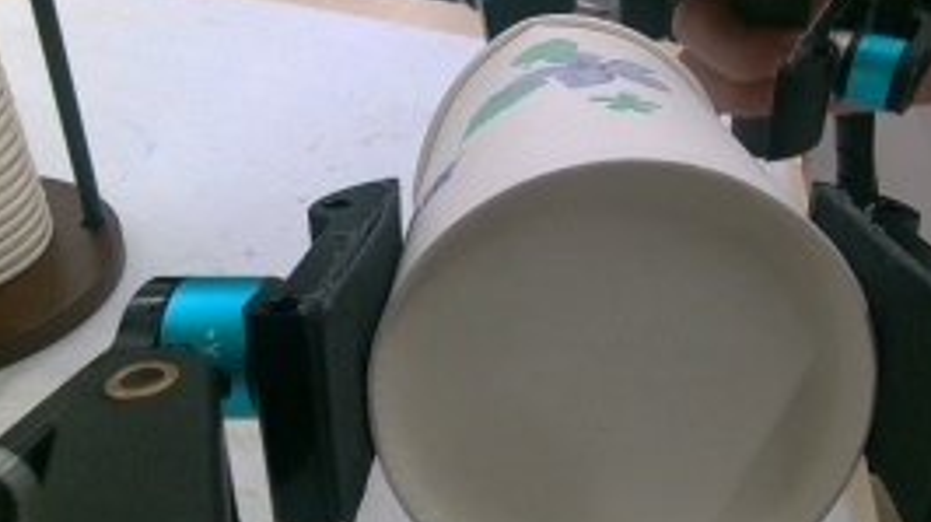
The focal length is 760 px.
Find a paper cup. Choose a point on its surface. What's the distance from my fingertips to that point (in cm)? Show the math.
Where the fingertips would meet: at (600, 281), depth ≈ 11.4 cm
Paper cup: at (624, 359), depth ≈ 7.9 cm
Ahead = object depth - fingertip depth = 7.9 - 11.4 = -3.5 cm
Right of the fingertips ≈ 0.0 cm
Down from the fingertips ≈ 0.6 cm
Distance = √(ahead² + right² + down²) = √((-3.5)² + 0.0² + 0.6²) = 3.6 cm
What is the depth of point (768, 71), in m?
0.24
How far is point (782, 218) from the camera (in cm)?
7.6
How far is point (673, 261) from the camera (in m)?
0.08
